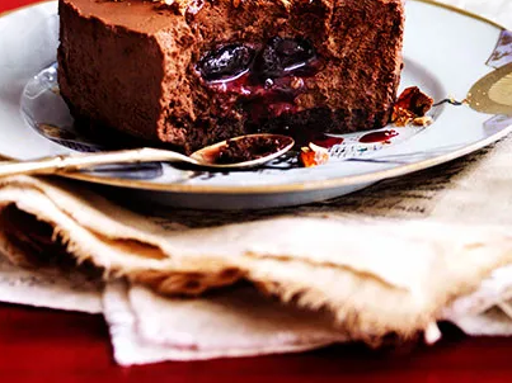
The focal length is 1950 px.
Prompt: What's the z-distance of the brass spoon at (134, 156) from the camera? Report lengths in inches. Round it.
Response: Approx. 21 inches

Prompt: Find the depth of the point at (228, 239). Report lengths in inches. Round it.
Response: Approx. 20 inches

Prompt: Say the depth of the chocolate truffle cake. Report lengths in inches. Round it.
Response: Approx. 23 inches

Prompt: Length of the straight line joining the point at (228, 239) and the point at (174, 211)? Report lengths in inches. Round it.
Response: Approx. 1 inch

